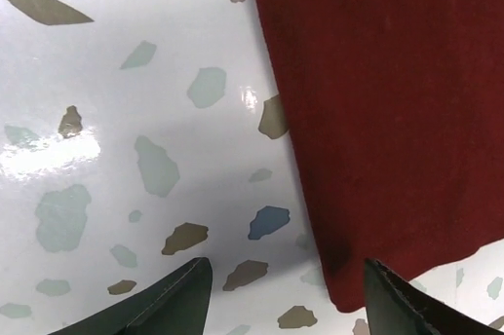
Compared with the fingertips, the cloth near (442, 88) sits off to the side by 0.059 meters right.
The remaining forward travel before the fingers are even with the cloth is 0.044 meters.
